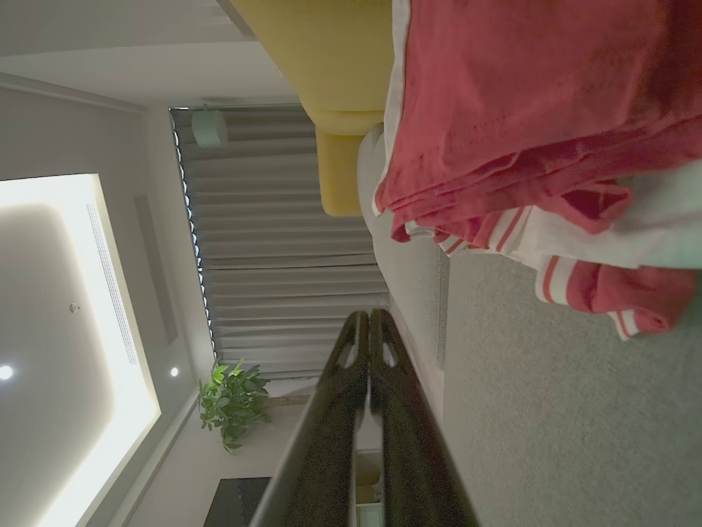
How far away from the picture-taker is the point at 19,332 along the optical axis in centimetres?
203.6

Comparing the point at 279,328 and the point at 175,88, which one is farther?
the point at 279,328

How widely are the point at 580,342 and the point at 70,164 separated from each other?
325.2 cm

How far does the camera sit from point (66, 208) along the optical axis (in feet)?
8.095

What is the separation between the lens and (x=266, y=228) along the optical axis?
3812 millimetres

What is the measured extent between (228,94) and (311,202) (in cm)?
119.5

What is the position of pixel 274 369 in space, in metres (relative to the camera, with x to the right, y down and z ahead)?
(-0.905, 1.264, 4.220)

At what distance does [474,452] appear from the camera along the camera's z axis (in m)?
0.286

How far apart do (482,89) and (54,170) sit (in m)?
3.099

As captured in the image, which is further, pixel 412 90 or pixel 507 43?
pixel 412 90

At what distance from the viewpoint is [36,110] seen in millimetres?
2315

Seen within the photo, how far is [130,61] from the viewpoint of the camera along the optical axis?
1.891 meters

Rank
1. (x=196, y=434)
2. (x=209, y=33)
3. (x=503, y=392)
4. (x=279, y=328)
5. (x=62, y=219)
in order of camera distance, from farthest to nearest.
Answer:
1. (x=279, y=328)
2. (x=196, y=434)
3. (x=62, y=219)
4. (x=209, y=33)
5. (x=503, y=392)

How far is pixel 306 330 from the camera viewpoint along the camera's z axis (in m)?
4.099

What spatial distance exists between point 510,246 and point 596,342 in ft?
0.223

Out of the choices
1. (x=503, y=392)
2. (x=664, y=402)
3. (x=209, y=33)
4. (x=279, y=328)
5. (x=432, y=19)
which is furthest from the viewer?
(x=279, y=328)

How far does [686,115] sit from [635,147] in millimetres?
15

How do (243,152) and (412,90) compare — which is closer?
(412,90)

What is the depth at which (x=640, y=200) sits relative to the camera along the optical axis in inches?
4.49

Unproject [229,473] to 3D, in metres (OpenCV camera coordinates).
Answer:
(-1.041, 1.788, 2.960)

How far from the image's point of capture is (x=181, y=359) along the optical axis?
156.23 inches

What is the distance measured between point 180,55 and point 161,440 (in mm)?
3263

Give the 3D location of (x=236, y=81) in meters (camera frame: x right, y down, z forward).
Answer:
(-0.744, -1.181, 2.462)
